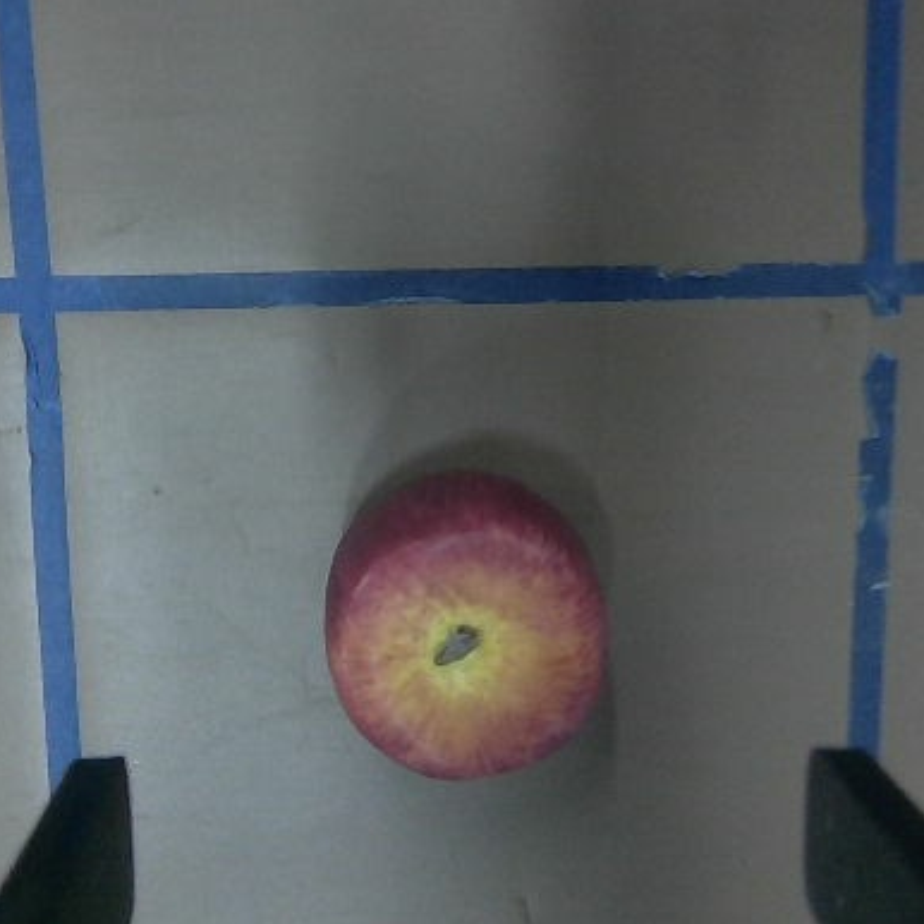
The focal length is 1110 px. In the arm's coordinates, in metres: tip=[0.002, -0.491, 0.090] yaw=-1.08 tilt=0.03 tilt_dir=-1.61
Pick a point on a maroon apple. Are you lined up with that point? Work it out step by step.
Maroon apple: at (467, 621)
Spot straight below the gripper: (421, 581)
Error right in the image ≈ 0.011 m
Error up in the image ≈ -0.009 m
Image right, in the arm's axes = (cos(yaw), sin(yaw)) = (cos(-1.08), sin(-1.08)) = (0.471, -0.882)
Image up, in the arm's axes = (-sin(yaw), cos(yaw)) = (0.882, 0.471)
Move = error right × image right + error up × image up = 0.011 × (0.471, -0.882) + (-0.009) × (0.882, 0.471) = (-0.003, -0.014) m
New position = tip + move = (0.002, -0.491) + (-0.003, -0.014) = (-0.001, -0.505) m
Length of the move = √((-0.003)² + (-0.014)²) = 0.014 m
Lined up (within 0.02 m)? 0.014 < 0.02, so yes
